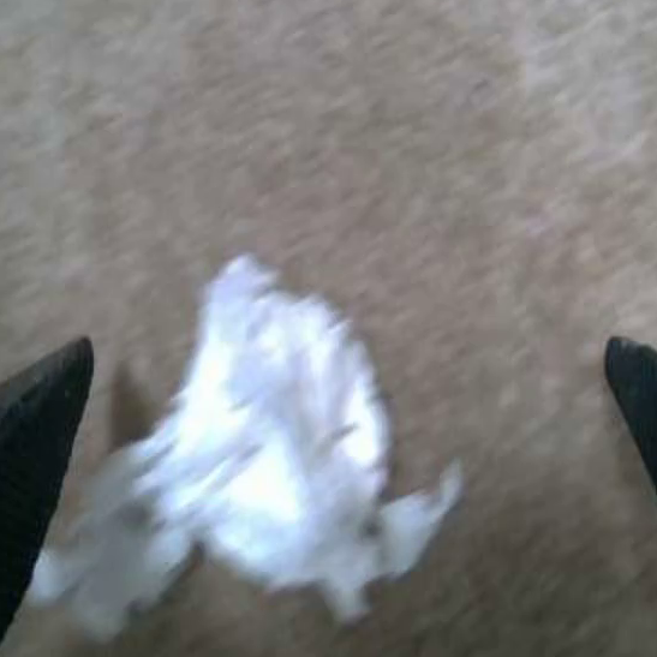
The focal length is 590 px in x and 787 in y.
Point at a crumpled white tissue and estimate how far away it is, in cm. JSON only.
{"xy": [258, 458], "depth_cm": 12.8}
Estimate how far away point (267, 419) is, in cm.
13.0
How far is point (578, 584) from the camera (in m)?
0.12
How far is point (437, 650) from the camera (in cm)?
11.9
